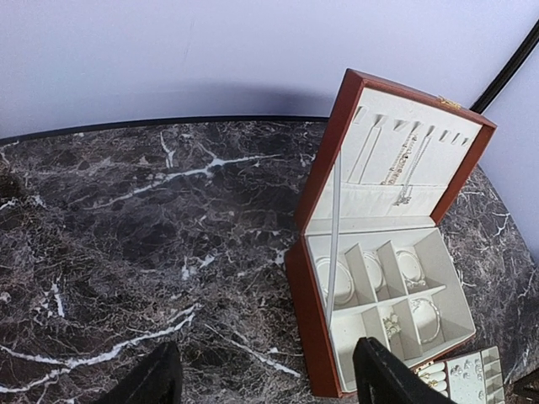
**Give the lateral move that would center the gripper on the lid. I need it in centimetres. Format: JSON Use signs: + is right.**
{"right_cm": 14.3}

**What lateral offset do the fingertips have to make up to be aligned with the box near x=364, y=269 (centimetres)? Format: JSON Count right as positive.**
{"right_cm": 12.2}

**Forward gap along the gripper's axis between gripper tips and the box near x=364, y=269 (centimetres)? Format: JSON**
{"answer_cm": 21.2}

